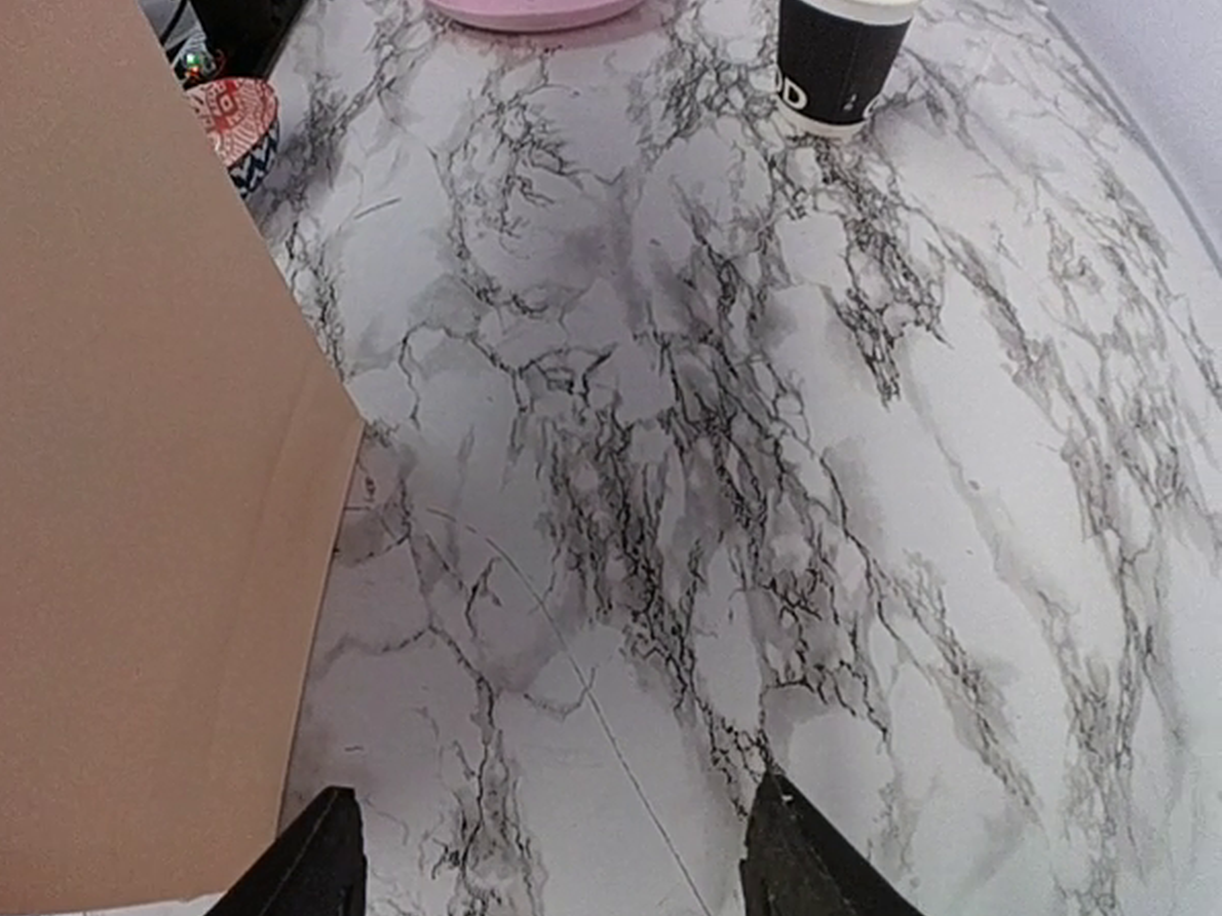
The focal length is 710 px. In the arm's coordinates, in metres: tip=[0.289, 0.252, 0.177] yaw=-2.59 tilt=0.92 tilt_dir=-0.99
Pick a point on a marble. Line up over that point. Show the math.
Marble: pixel (791, 450)
Spot straight below the gripper: (571, 807)
Gap right in the picture ≈ 0.100 m
Gap up in the picture ≈ 0.144 m
Picture right, in the arm's axes = (cos(yaw), sin(yaw)) = (cos(-2.59), sin(-2.59)) = (-0.852, -0.524)
Picture up, in the arm's axes = (-sin(yaw), cos(yaw)) = (0.524, -0.852)
Move = gap right * picture right + gap up * picture up = 0.100 * (-0.852, -0.524) + 0.144 * (0.524, -0.852) = (-0.010, -0.175) m
Goal = tip + move = (0.289, 0.252) + (-0.010, -0.175) = (0.279, 0.077) m
Distance to move = sqrt((-0.010)^2 + (-0.175)^2) = 0.175 m
Already lined up (within 0.02 m)? 0.175 >= 0.02, so no
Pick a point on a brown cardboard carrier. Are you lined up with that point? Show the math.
Brown cardboard carrier: pixel (134, 424)
Spot straight below the gripper: (571, 807)
Gap right in the picture ≈ -0.100 m
Gap up in the picture ≈ 0.080 m
Picture right, in the arm's axes = (cos(yaw), sin(yaw)) = (cos(-2.59), sin(-2.59)) = (-0.852, -0.524)
Picture up, in the arm's axes = (-sin(yaw), cos(yaw)) = (0.524, -0.852)
Move = gap right * picture right + gap up * picture up = -0.100 * (-0.852, -0.524) + 0.080 * (0.524, -0.852) = (0.127, -0.016) m
Goal = tip + move = (0.289, 0.252) + (0.127, -0.016) = (0.416, 0.236) m
Distance to move = sqrt(0.127^2 + (-0.016)^2) = 0.128 m
Lined up (within 0.02 m)? 0.128 >= 0.02, so no
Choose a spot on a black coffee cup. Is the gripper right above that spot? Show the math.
Black coffee cup: pixel (841, 23)
Spot straight below the gripper: (571, 807)
Gap right in the picture ≈ 0.157 m
Gap up in the picture ≈ 0.352 m
Picture right, in the arm's axes = (cos(yaw), sin(yaw)) = (cos(-2.59), sin(-2.59)) = (-0.852, -0.524)
Picture up, in the arm's axes = (-sin(yaw), cos(yaw)) = (0.524, -0.852)
Move = gap right * picture right + gap up * picture up = 0.157 * (-0.852, -0.524) + 0.352 * (0.524, -0.852) = (0.051, -0.382) m
Goal = tip + move = (0.289, 0.252) + (0.051, -0.382) = (0.340, -0.130) m
Distance to move = sqrt(0.051^2 + (-0.382)^2) = 0.385 m
Lined up (within 0.02 m)? 0.385 >= 0.02, so no
